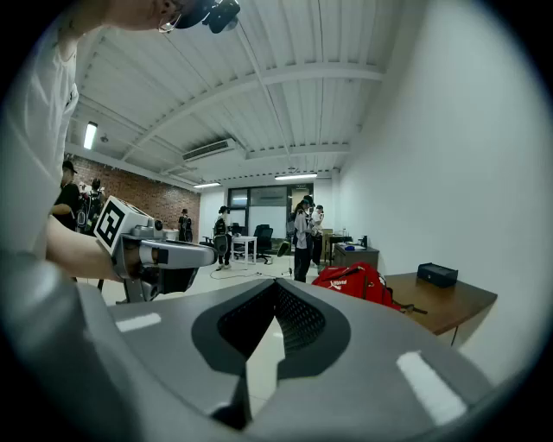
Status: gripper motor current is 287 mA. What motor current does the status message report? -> 287 mA
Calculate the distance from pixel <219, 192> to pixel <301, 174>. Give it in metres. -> 3.15 m
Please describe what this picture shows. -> The picture shows a wide-angle view of a room with white walls, a brick wall and a ribbed white ceiling, in which several people stand among tables and equipment, with gripper hardware in the foreground and a red bag to the right.
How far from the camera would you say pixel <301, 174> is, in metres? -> 3.35 m
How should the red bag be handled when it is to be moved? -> Grasp it firmly by a strap or a secure fold of fabric and lift it slowly, keeping any loose straps from snagging.
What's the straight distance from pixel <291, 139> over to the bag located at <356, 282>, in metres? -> 2.79 m
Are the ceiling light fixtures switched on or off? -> Switched on
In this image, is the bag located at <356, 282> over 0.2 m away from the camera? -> yep
